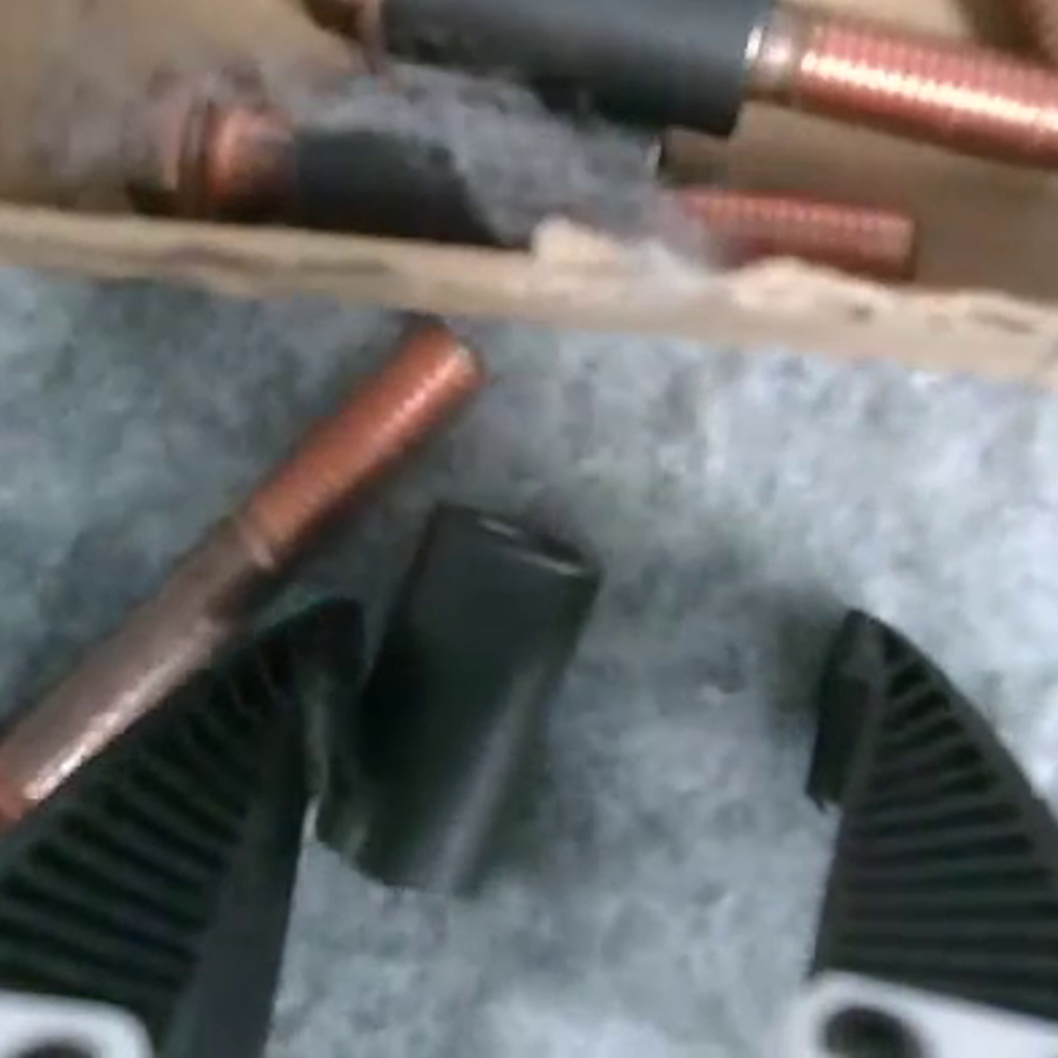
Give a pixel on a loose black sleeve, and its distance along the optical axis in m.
column 468, row 694, 0.118 m
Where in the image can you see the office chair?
I can't tell, because I don't see any office chair.
